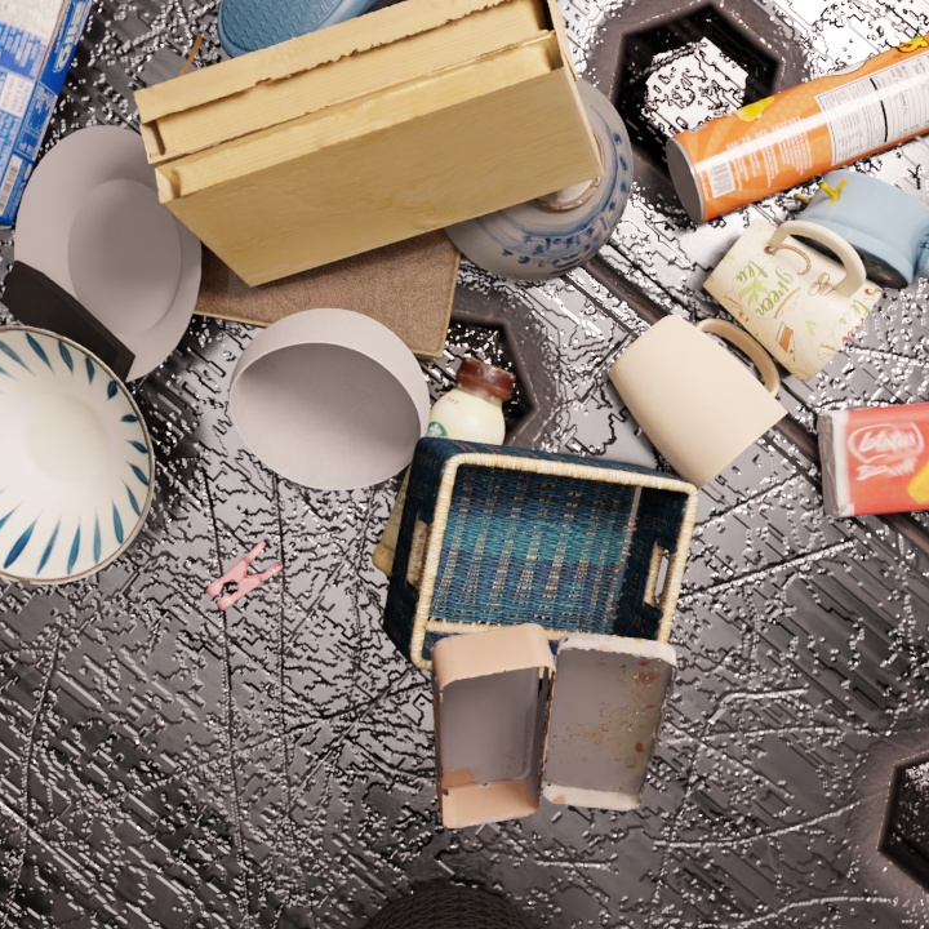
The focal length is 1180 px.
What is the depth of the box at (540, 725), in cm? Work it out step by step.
Edges: (434, 688), (670, 688)
Physical span ~ 15.7 cm
Span in the image = 670 - 434 = 236 px
Distance = focal length * physical span / span in the image = 1180 * 15.7 / 236 = 78.5 cm
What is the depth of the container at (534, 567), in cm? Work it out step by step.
Edges: (373, 555), (687, 555)
Physical span ~ 21.2 cm
Span in the image = 687 - 373 = 314 px
Distance = focal length * physical span / span in the image = 1180 * 21.2 / 314 = 79.7 cm
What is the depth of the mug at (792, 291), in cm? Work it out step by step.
Edges: (743, 232), (848, 338)
Physical span ~ 10.1 cm
Span in the image = sqrt((848 - 743)**2 + (338 - 232)**2) = 149 px
Distance = focal length * physical span / span in the image = 1180 * 10.1 / 149 = 80.0 cm
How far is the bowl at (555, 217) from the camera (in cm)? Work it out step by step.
Edges: (617, 113), (480, 268)
Physical span ~ 14.0 cm
Span in the image = sqrt((617 - 480)**2 + (268 - 113)**2) = 207 px
Distance = focal length * physical span / span in the image = 1180 * 14.0 / 207 = 79.8 cm
